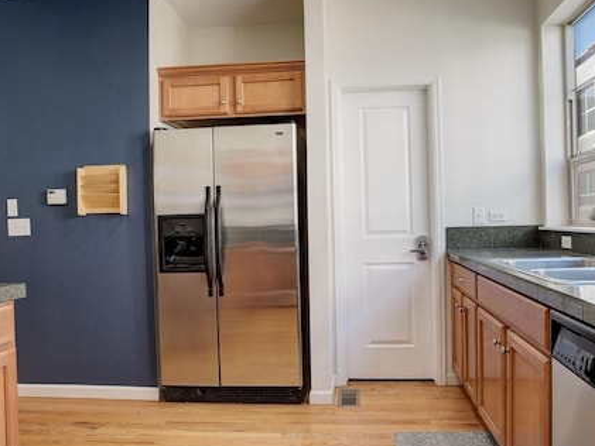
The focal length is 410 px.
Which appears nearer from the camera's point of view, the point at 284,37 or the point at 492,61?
the point at 492,61

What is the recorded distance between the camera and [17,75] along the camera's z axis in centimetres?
306

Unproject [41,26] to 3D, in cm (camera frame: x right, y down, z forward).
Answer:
(-176, -137, 303)

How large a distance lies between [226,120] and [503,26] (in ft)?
6.84

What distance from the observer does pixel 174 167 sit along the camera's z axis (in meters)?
2.75

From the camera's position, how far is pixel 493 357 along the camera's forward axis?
1795 mm

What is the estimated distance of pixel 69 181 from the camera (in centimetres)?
299

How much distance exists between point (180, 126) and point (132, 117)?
0.35 m

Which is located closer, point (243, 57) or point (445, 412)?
point (445, 412)

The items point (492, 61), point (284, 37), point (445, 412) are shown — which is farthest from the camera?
point (284, 37)

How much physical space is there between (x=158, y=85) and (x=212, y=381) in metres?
2.06

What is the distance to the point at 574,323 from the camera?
1.11 m

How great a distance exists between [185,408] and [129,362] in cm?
53

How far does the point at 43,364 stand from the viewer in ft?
9.86

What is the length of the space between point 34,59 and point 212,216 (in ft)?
5.71

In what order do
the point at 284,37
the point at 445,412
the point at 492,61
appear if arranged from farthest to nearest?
the point at 284,37 > the point at 492,61 > the point at 445,412

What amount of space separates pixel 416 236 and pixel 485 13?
165cm

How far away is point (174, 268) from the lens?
2781 millimetres

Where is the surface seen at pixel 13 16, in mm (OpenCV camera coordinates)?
(-1974, -1453, 3070)

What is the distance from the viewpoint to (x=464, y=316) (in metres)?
2.33

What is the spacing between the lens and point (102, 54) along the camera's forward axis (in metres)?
2.93

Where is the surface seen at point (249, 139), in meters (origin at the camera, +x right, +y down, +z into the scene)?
(-0.30, -0.54, 2.66)
